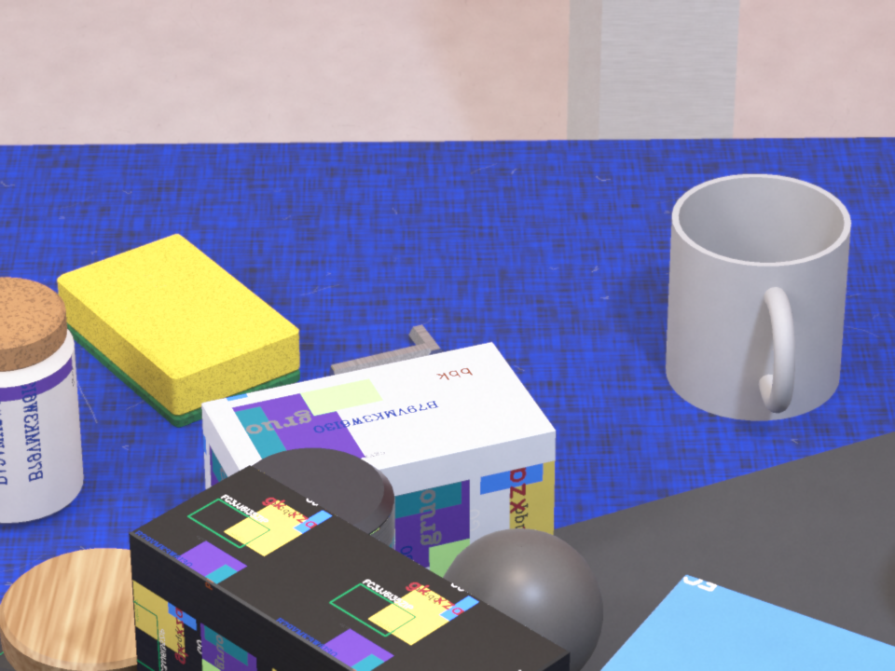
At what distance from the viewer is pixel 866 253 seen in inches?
68.92

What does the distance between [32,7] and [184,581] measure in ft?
8.019

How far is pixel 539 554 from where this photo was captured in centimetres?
142.0

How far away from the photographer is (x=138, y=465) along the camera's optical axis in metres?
1.596

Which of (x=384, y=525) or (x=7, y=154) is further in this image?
(x=7, y=154)

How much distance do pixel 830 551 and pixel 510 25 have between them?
2057 mm

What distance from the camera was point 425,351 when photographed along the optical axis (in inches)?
65.44

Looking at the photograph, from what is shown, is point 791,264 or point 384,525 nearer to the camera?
point 384,525

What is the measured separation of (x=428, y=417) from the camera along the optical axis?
1.495m

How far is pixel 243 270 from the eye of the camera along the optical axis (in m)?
1.737

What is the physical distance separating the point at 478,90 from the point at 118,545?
192.8 centimetres

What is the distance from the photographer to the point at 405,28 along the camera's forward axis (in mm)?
3544

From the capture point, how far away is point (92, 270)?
5.512ft

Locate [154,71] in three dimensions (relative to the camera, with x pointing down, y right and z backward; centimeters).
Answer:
(-26.3, -29.1, -346.9)

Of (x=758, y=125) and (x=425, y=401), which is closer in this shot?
(x=425, y=401)

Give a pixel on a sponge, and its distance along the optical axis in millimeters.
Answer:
(178, 328), 1637 millimeters

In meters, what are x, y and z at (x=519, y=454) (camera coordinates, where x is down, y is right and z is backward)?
(0.051, 0.031, -1.487)

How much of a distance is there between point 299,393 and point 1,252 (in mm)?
298
